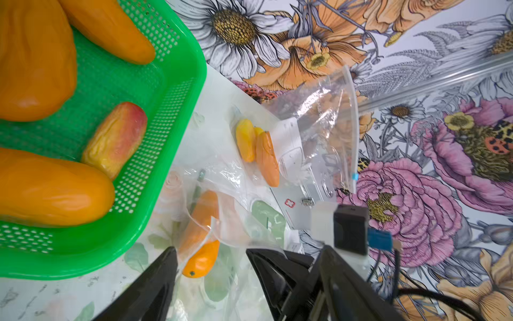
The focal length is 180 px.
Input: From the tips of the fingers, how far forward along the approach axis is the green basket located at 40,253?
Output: Close to 4.5 cm.
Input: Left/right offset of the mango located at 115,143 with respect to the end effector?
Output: It comes to 19.2 cm left.
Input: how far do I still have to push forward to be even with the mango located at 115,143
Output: 17.2 cm more.
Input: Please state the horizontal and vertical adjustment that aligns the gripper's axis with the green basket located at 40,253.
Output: You'd move 18.9 cm left and 5.9 cm down.
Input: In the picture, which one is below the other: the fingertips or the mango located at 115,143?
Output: In the picture, the fingertips are below the mango located at 115,143.
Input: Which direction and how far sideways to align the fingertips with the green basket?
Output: From here, 18.9 cm left.
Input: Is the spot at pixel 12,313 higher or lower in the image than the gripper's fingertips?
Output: The spot at pixel 12,313 is lower in the image.
